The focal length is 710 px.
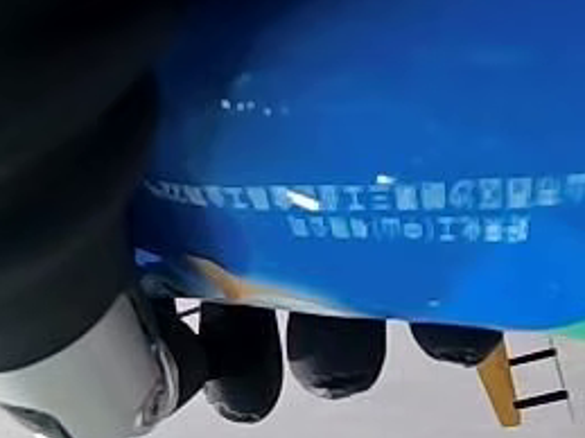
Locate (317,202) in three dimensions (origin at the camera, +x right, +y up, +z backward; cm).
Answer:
(0.3, 0.2, -9.3)

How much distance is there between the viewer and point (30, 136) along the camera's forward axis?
6.6 centimetres

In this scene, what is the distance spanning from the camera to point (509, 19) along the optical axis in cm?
7.6

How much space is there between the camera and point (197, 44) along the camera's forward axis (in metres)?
0.088

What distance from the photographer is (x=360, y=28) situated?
0.083 meters

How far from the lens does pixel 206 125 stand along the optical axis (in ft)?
0.306

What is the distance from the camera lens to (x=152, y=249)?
107 mm

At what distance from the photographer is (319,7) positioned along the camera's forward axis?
84mm

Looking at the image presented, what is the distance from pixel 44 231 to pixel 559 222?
2.23 inches

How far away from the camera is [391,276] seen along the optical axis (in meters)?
0.093

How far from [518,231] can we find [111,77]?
0.048 m

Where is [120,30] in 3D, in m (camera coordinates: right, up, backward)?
(-0.016, 0.017, -0.070)

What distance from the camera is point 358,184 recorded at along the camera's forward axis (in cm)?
9.0

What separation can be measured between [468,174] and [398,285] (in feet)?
0.058

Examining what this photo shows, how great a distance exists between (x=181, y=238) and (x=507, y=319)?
0.047 metres

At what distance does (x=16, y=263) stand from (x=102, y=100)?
19 millimetres

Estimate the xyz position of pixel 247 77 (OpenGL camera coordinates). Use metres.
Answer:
(-0.006, 0.017, -0.090)
